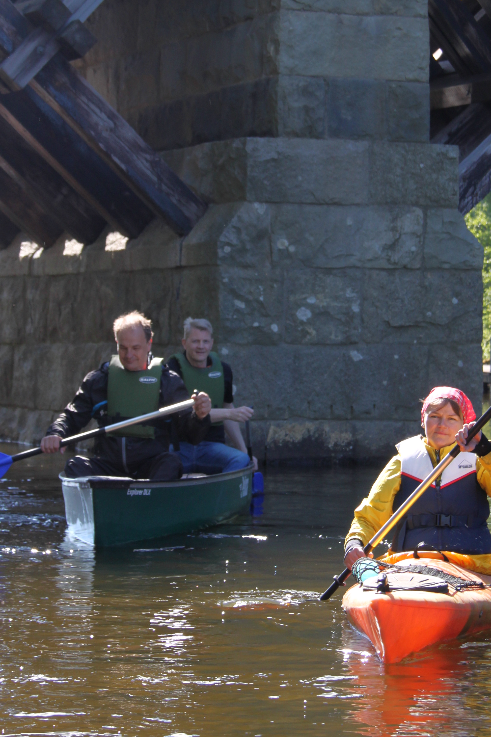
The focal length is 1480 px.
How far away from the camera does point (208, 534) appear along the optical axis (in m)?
8.86

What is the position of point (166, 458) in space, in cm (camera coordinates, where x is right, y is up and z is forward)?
(-47, -54, 885)

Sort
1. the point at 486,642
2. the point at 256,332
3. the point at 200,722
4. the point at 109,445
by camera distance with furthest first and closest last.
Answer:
the point at 256,332, the point at 109,445, the point at 486,642, the point at 200,722

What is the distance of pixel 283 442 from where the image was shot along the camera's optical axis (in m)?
11.0

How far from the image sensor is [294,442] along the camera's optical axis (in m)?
11.0

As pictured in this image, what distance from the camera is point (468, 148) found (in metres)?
12.8

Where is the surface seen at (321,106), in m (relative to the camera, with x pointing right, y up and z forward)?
(0.57, 1.95, 10.91)

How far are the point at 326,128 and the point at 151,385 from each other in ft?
10.1

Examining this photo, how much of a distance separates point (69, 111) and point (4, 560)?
391 centimetres

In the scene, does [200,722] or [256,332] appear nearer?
[200,722]

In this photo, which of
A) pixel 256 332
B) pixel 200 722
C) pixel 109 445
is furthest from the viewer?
pixel 256 332

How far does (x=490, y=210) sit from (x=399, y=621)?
3615cm

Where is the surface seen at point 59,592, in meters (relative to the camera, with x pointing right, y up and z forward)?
(-0.88, -1.05, 7.02)

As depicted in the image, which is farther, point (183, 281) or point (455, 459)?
point (183, 281)

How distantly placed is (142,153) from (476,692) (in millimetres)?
6573

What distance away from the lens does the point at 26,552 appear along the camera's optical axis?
832 cm

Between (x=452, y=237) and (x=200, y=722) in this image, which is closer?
(x=200, y=722)

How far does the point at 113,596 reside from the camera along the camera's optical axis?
691 cm

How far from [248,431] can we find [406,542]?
12.7ft

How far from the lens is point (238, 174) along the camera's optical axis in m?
10.7

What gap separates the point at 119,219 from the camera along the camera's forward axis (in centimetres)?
1210

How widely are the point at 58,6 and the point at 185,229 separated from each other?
1.99 meters

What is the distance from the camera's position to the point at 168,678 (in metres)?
5.32
